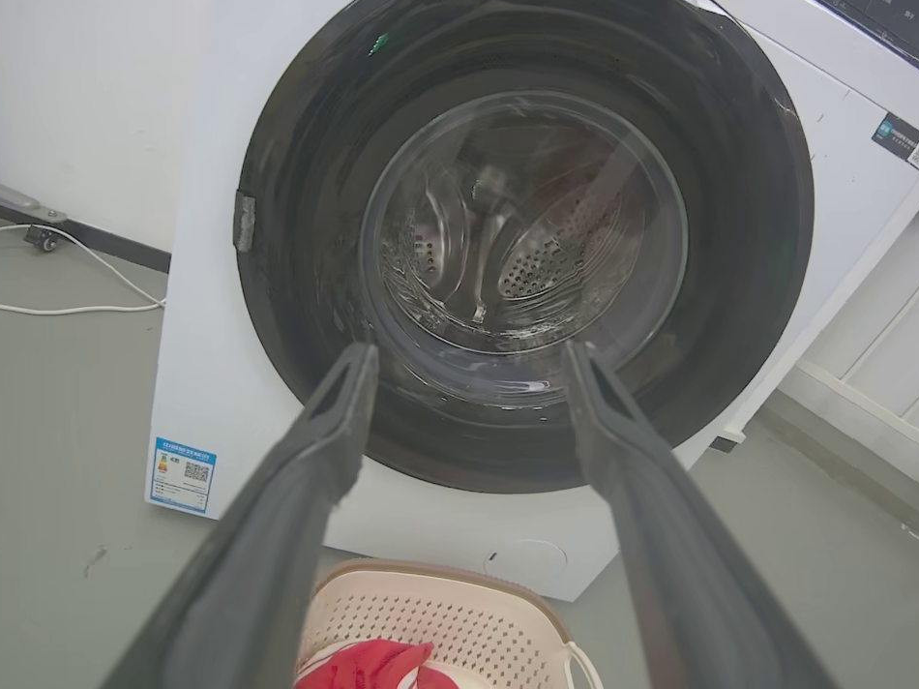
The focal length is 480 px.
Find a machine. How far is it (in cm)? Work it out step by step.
Location: (509, 172)
Endpoints: (178, 218), (826, 300)
Apparent size = √((826 - 178)² + (300 - 218)²) = 653 px
Physical size ≈ 60.8 cm
Distance from the camera = focal length · physical size / apparent size = 480 · 60.8 / 653 = 44.7 cm
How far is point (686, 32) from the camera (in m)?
0.322
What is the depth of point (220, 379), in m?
0.489
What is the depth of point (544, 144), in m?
0.413
